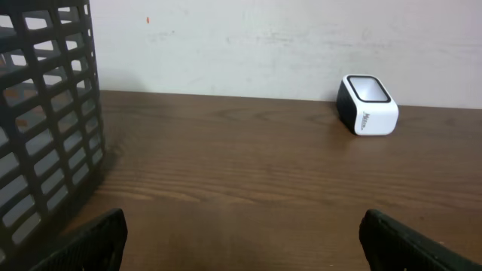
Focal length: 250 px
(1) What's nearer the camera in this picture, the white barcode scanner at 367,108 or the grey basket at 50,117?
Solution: the grey basket
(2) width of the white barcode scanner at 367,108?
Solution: 0.116m
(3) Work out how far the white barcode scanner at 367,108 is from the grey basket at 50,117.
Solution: 0.470m
